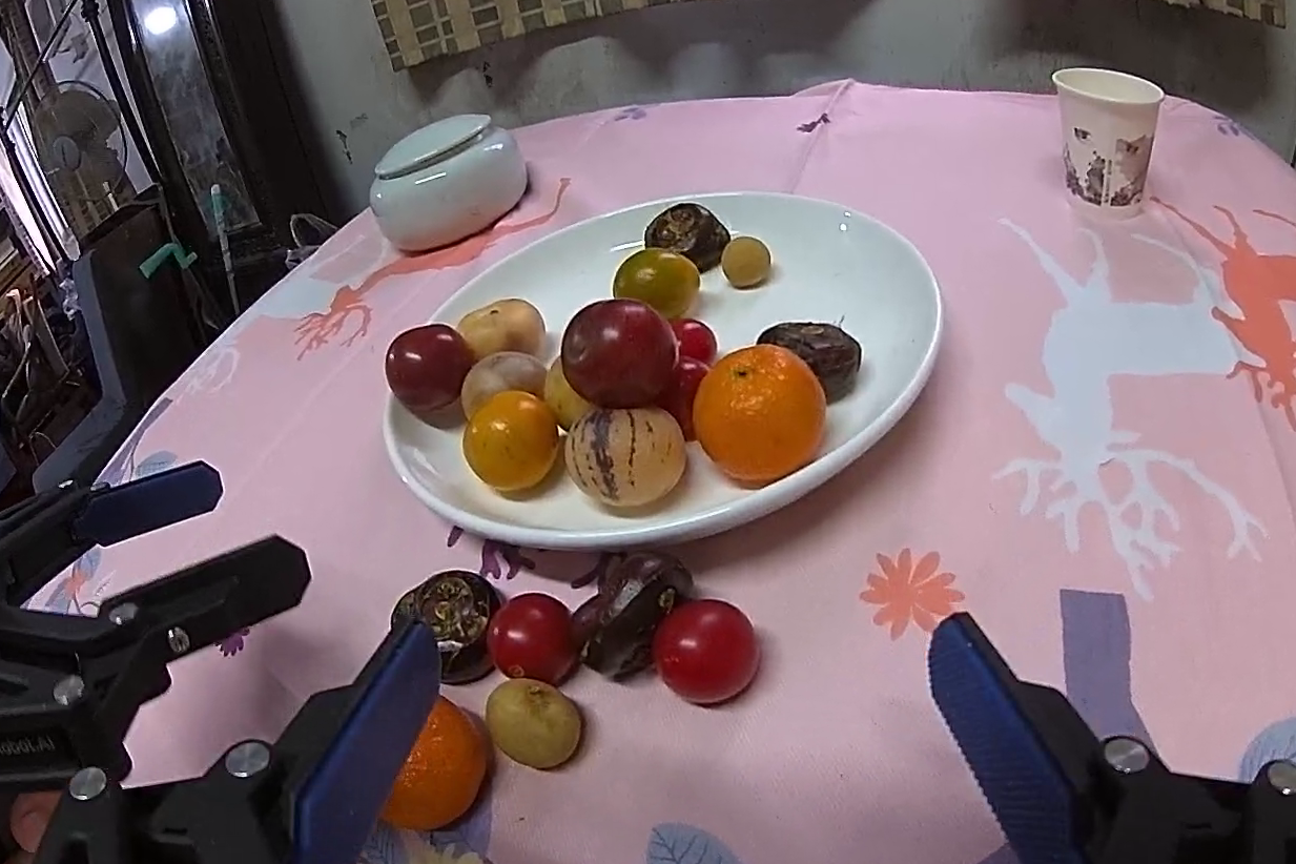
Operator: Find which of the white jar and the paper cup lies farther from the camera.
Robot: white jar
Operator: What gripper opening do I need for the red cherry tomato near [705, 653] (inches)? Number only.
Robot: 1.1
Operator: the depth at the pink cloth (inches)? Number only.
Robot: 7.6
